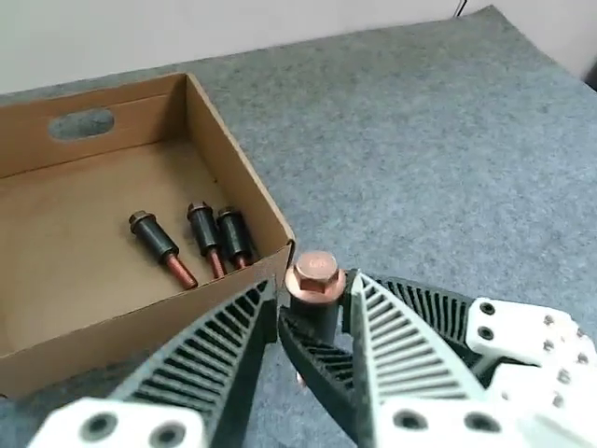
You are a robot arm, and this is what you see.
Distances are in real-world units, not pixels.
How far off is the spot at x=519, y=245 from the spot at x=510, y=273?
As the crow flies, the spot at x=510, y=273 to the spot at x=519, y=245 is 1.4 inches.
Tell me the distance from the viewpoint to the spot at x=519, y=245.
The distance between the lens and the spot at x=519, y=245 is 15.0 inches.
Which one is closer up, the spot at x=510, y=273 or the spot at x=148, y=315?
Of the spot at x=148, y=315 and the spot at x=510, y=273, the one nearer the lens is the spot at x=148, y=315.
